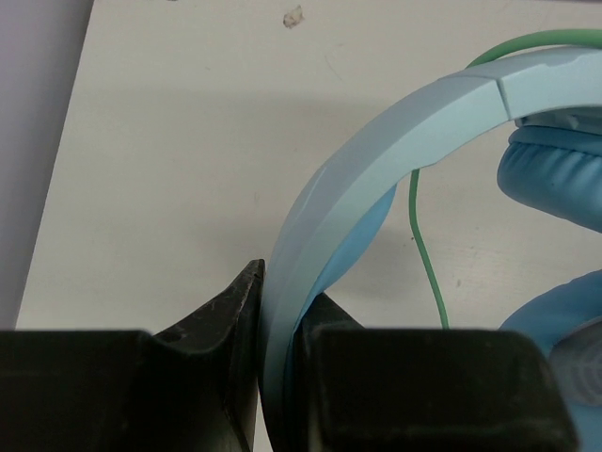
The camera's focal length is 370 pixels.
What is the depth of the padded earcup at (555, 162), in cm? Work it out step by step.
Physical size ≈ 2.4 cm
Endpoints: (547, 212), (561, 129)
Apparent size = sqrt((561 - 547)^2 + (212 - 129)^2) = 84 px
Distance = focal length * physical size / apparent size = 370 * 2.4 / 84 = 10.6 cm
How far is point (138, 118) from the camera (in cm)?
45.3
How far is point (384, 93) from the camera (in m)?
0.431
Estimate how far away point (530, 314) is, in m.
0.174
